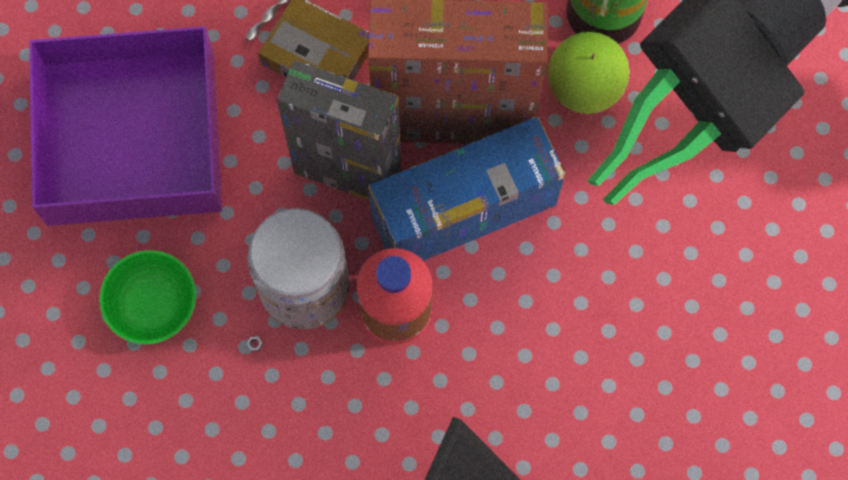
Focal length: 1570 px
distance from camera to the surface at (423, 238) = 1.42 m
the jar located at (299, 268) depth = 1.36 m
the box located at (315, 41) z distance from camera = 1.52 m
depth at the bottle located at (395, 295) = 1.36 m
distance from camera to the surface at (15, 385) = 1.46 m
